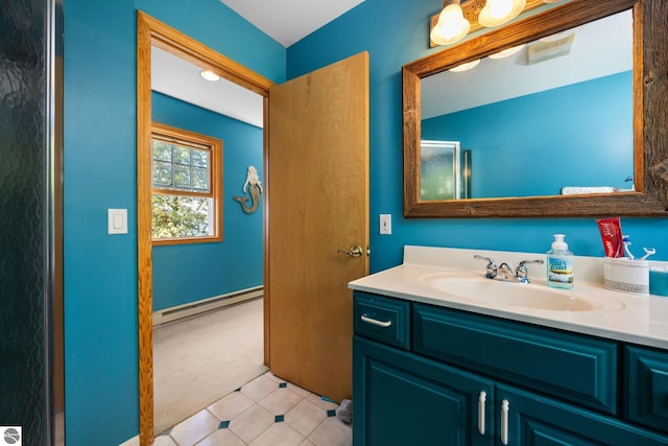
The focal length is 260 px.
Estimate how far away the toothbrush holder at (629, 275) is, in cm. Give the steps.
Edges: (603, 275), (649, 275)
Physical span ≈ 15.0 cm
Apparent span = 649 - 603 = 46 px
Distance from the camera = focal length * physical span / apparent span = 260 * 15.0 / 46 = 84.8 cm
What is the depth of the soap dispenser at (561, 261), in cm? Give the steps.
Edges: (560, 233), (560, 288)
Physical span ≈ 20.0 cm
Apparent span = 288 - 233 = 55 px
Distance from the camera = focal length * physical span / apparent span = 260 * 20.0 / 55 = 94.5 cm
